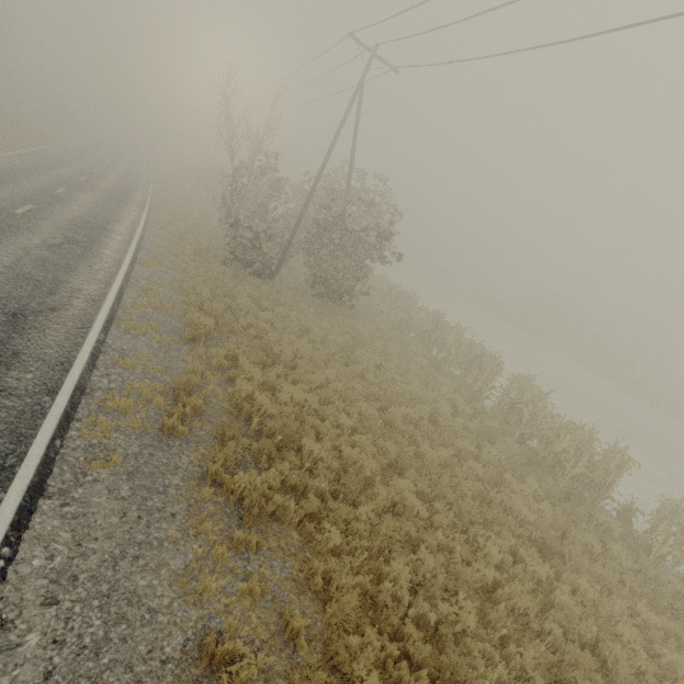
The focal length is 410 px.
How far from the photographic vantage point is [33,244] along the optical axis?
1255cm

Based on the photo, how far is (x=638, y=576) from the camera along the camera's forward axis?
352 inches

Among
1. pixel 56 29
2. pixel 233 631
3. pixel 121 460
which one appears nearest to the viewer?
pixel 233 631

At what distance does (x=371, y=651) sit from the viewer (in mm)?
5296

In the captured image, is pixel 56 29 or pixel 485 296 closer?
pixel 485 296

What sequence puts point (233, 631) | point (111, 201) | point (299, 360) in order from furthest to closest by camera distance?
1. point (111, 201)
2. point (299, 360)
3. point (233, 631)

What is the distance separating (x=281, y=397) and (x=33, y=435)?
4.88 meters

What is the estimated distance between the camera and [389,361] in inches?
631

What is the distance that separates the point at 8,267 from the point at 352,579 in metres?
11.1

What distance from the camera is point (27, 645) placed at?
395cm

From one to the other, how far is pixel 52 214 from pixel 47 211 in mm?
240

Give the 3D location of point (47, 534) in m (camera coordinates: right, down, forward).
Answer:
(-3.55, 2.34, 4.98)

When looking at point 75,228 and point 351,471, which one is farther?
point 75,228

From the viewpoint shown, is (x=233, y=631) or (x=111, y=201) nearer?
(x=233, y=631)

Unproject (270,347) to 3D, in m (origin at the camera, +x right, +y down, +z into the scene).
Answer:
(-2.09, 0.18, 11.99)

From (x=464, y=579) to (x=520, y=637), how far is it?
3.93 ft

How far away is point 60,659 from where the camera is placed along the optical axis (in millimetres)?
3956

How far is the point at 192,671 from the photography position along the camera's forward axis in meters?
4.26

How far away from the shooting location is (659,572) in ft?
29.9
